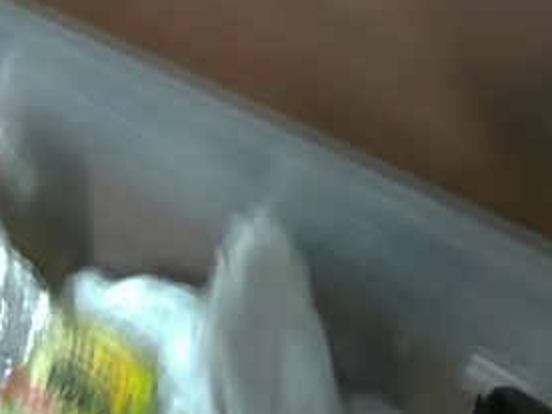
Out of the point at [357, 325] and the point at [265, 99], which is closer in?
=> point at [357, 325]
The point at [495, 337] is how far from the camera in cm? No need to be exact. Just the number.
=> 25
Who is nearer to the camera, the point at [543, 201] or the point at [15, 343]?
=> point at [15, 343]
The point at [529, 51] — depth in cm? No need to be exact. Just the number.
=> 30
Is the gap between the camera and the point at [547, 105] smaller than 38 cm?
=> yes
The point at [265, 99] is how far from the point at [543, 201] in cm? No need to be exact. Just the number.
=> 12
